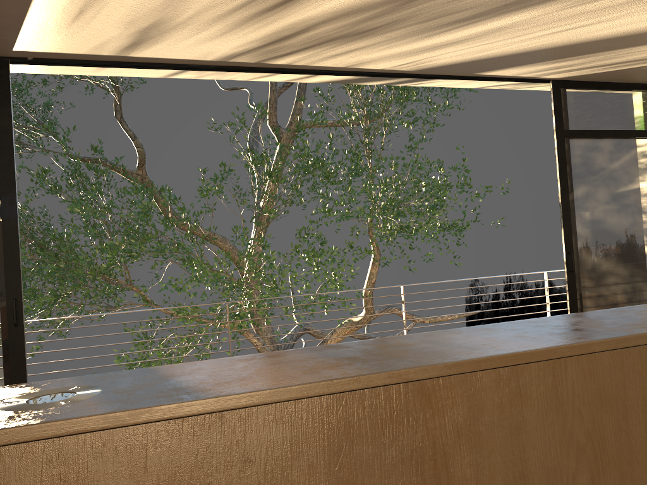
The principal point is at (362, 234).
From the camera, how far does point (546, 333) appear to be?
111 cm

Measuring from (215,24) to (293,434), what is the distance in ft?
7.97

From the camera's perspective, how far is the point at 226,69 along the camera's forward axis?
391 centimetres

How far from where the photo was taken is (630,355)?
1019 mm

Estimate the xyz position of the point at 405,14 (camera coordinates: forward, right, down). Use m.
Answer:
(2.62, 0.20, -1.03)

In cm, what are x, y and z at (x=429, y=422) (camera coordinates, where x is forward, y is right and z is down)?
(89, 11, 30)

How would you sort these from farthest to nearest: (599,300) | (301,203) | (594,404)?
(301,203) > (599,300) > (594,404)

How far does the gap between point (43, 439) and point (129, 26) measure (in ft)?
8.28

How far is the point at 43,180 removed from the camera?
29.4 feet

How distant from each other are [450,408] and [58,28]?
9.23ft

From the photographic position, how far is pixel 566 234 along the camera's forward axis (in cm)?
474

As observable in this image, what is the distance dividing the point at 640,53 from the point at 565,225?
5.10 ft

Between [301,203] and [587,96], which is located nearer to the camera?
[587,96]

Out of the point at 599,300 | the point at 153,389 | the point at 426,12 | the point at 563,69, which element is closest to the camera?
the point at 153,389

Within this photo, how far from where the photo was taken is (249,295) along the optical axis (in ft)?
26.0

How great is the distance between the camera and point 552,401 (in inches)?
37.9

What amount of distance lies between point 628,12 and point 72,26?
269 cm

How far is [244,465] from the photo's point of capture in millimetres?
791

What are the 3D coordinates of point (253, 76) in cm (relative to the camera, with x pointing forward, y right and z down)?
(445, -87, -125)

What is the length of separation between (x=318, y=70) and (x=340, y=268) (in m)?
4.65

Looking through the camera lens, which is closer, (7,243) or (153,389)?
(153,389)

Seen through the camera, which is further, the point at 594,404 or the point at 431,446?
the point at 594,404

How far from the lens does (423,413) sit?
2.90 feet
